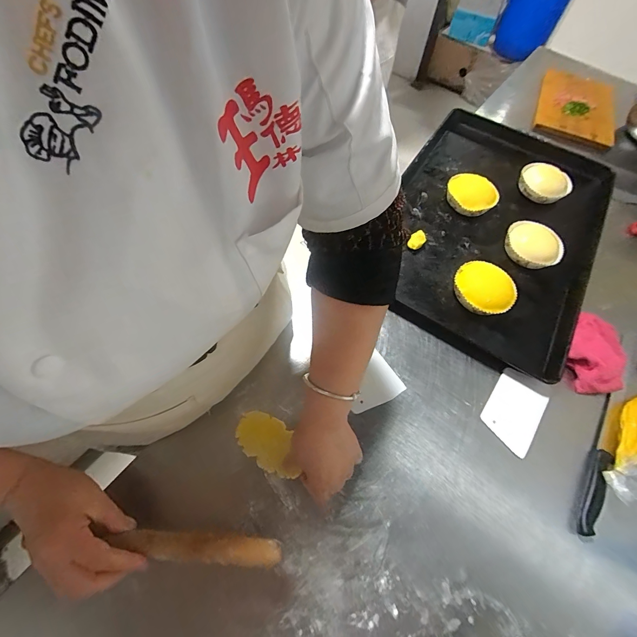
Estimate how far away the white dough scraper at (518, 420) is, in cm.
50.8
